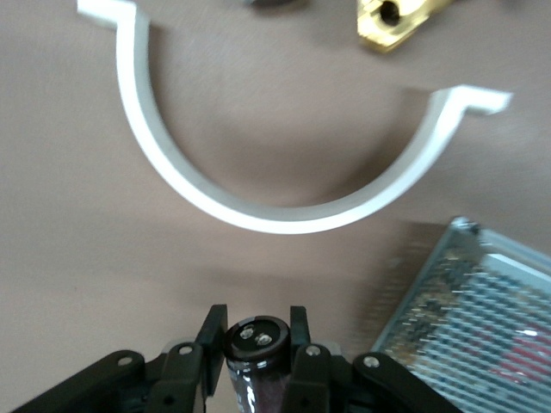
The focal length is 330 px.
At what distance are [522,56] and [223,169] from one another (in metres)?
0.164

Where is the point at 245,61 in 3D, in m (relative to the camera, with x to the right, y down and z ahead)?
(-0.017, -0.076, 0.170)

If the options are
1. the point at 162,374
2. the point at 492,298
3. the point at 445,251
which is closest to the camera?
the point at 162,374

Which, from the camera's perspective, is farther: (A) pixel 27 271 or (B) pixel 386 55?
(A) pixel 27 271

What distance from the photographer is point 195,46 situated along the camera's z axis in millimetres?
169

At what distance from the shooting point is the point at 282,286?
0.207m

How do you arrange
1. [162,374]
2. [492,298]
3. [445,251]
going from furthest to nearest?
[445,251] → [492,298] → [162,374]

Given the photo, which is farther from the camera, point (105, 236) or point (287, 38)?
point (105, 236)

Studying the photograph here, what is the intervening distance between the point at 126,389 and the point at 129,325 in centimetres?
12.9

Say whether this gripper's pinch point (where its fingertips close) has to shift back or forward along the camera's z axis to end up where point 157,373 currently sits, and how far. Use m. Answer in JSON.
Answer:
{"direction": "back", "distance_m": 0.053}

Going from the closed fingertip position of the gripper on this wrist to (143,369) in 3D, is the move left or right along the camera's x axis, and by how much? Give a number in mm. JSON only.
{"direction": "left", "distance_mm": 34}

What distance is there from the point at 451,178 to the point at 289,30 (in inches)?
4.62

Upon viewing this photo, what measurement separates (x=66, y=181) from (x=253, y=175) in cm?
10.9

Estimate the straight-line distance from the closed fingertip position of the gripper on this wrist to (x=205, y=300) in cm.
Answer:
6.0

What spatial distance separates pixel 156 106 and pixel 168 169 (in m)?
0.038

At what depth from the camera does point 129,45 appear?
14.9cm

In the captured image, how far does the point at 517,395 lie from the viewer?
0.184 metres

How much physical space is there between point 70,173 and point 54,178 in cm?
1.0

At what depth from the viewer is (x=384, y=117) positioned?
17.6cm

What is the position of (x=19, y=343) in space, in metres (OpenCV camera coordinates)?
(-0.177, 0.091, 0.226)

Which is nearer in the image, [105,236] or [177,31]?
[177,31]

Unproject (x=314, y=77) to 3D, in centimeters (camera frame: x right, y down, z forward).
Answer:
(1.9, -6.9, 17.2)

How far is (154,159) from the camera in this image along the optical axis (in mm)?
163

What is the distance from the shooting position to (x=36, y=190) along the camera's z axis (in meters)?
0.194

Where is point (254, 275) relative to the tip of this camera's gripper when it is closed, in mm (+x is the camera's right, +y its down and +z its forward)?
(-4, -22, 41)

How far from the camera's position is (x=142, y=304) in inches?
8.42

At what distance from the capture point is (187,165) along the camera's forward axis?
0.180m
